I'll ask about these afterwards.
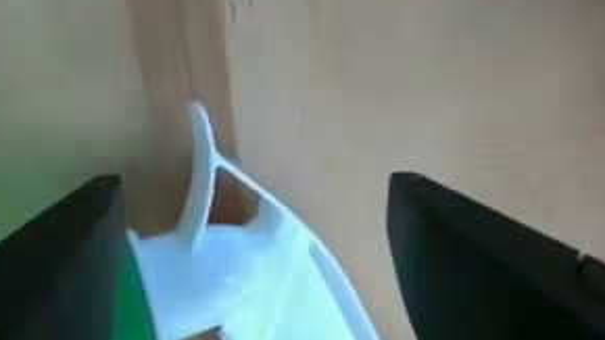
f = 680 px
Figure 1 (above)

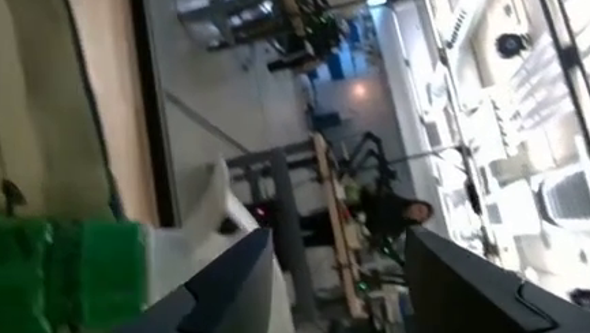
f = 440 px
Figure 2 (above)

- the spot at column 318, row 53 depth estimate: 444.6 centimetres.
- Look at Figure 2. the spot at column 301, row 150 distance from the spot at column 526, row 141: 214.8 centimetres.
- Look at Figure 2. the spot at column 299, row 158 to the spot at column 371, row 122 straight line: 158.2 centimetres.
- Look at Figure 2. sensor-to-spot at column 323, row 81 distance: 476.2 centimetres.
